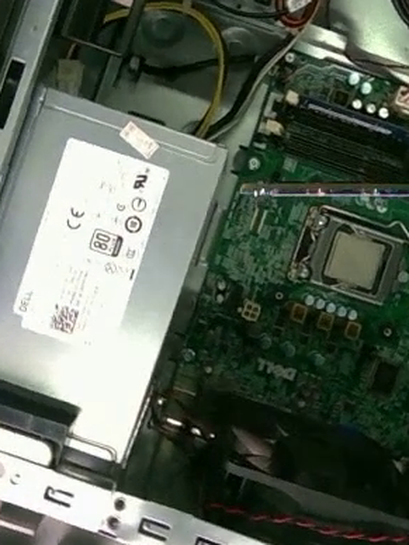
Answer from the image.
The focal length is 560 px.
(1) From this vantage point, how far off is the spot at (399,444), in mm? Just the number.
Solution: 371
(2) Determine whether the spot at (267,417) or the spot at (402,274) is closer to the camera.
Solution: spot at (267,417)
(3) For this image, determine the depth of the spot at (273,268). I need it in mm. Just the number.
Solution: 363
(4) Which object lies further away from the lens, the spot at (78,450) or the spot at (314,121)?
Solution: spot at (314,121)
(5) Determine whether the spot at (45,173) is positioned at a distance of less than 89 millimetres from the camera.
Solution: no
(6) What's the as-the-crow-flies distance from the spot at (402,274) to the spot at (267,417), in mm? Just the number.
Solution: 131
